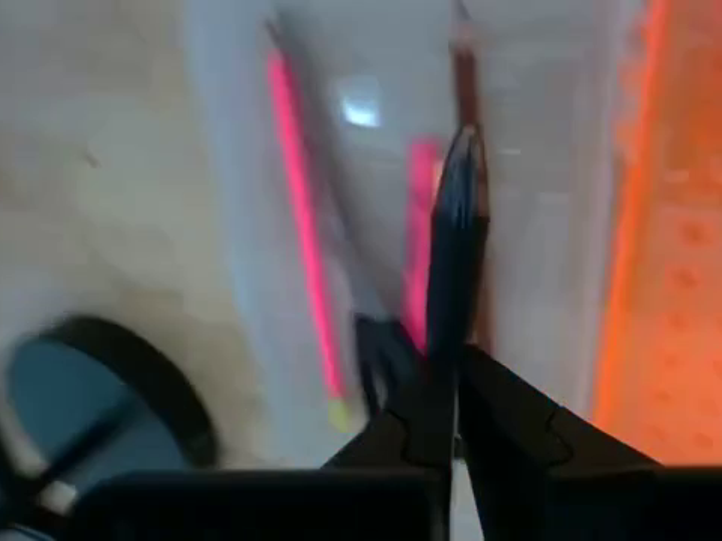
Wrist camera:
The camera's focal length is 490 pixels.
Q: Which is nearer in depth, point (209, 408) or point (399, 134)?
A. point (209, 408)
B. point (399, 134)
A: B
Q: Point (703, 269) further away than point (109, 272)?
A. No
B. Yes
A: A
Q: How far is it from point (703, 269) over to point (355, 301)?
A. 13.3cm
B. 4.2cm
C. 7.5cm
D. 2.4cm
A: A
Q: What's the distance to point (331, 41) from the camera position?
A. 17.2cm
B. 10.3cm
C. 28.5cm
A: A
